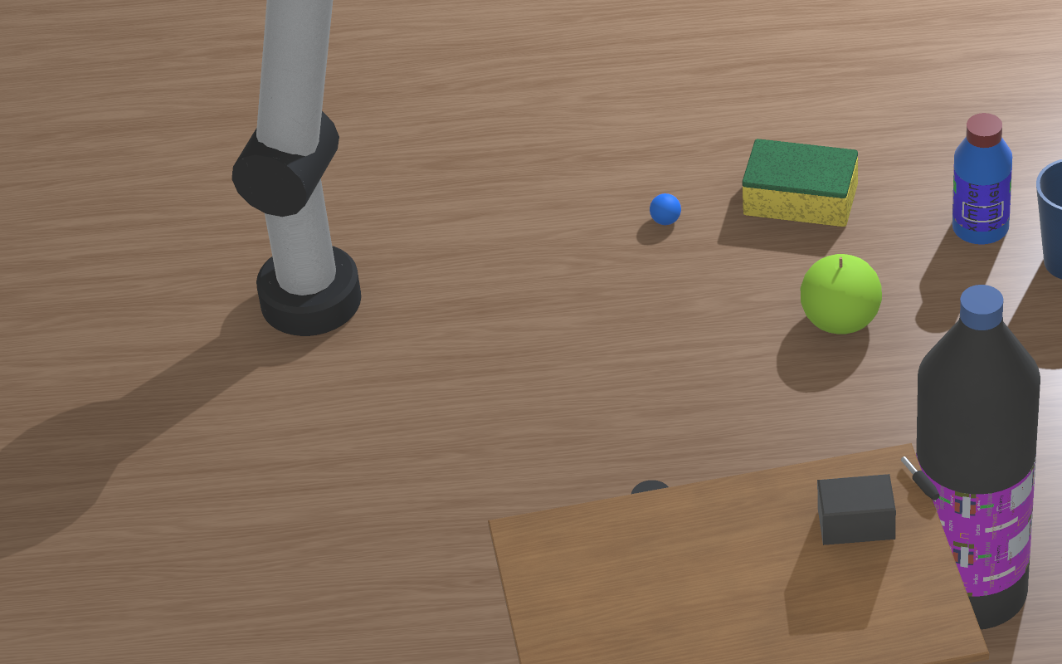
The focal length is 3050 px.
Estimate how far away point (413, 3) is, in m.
2.934
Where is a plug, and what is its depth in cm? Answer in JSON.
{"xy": [922, 480], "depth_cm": 202.0}
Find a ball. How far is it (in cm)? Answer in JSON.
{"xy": [664, 209], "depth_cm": 266.5}
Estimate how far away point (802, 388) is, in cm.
253.0
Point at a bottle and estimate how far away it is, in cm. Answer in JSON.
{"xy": [982, 451], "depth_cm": 219.4}
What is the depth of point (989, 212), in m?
2.610
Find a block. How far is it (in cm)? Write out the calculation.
Pixel: (856, 509)
Edges: (818, 512), (894, 506)
Span in pixels = sqrt((894 - 818)^2 + (512 - 506)^2) = 76 px
Real span: about 4.9 cm
Depth = focal length * real span / span in pixels = 3050 * 4.9 / 76 = 196.6 cm
